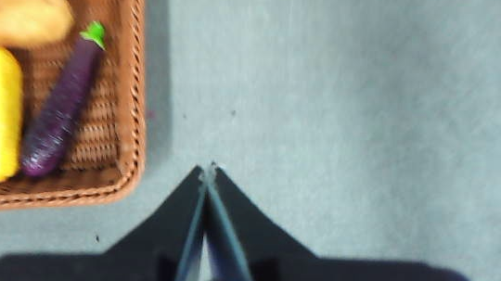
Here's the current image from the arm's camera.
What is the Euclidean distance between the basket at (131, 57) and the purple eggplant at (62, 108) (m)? Roughly 0.082 m.
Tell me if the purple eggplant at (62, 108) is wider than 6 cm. Nope.
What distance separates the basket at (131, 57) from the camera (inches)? Roughly 16.1 in.
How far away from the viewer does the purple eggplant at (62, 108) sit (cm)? Roughly 40.8 cm.
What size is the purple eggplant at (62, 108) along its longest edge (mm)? Roughly 173 mm.
